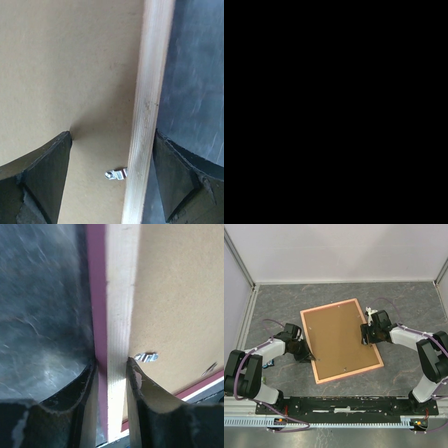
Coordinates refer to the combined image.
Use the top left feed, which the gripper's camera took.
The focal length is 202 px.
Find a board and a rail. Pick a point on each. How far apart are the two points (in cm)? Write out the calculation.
Board: at (18, 70), depth ≈ 15.0 cm
Rail: at (151, 79), depth ≈ 13.7 cm
Difference across the image ≈ 9.7 cm
Depth difference = 15.0 − 13.7 = 1.3 cm
Total distance = √(difference across the image² + depth difference²) = √(9.7² + 1.3²) = 9.8 cm
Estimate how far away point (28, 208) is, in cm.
7.5
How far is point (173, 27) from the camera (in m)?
0.13
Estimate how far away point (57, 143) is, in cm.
11.4
